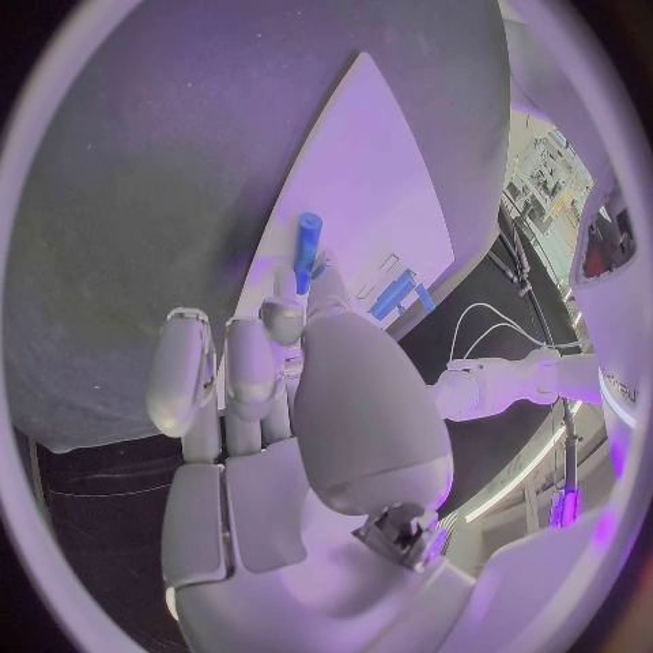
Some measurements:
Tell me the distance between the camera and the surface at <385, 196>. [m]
0.121 metres
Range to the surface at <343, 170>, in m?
0.091 metres
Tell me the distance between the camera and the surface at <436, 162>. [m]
0.113 metres
